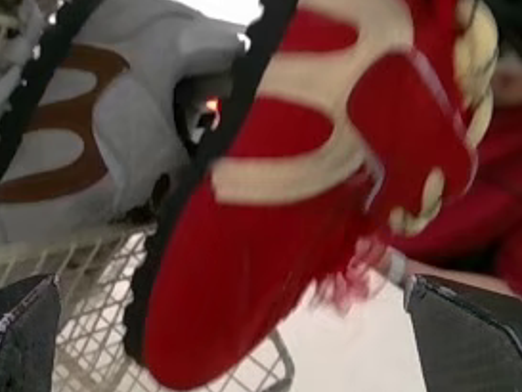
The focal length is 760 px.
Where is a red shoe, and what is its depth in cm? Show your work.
Pixel: (345, 136)
Edges: (233, 72), (469, 181)
Apparent size = √((469 - 233)² + (181 - 72)²) = 260 px
Physical size ≈ 7.2 cm
Distance from the camera = focal length · physical size / apparent size = 760 · 7.2 / 260 = 21.0 cm
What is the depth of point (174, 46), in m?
0.253
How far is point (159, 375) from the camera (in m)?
0.229
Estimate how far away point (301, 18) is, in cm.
19.3
